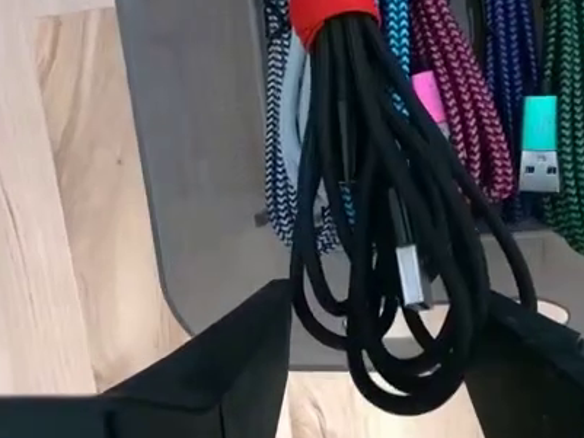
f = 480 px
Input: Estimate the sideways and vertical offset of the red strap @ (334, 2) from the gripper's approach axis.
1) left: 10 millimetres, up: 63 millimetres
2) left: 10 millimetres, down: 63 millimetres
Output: 1
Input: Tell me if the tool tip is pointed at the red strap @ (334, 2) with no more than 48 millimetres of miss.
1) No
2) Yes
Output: 1
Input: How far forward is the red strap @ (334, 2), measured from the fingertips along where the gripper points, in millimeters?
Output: 19 millimetres
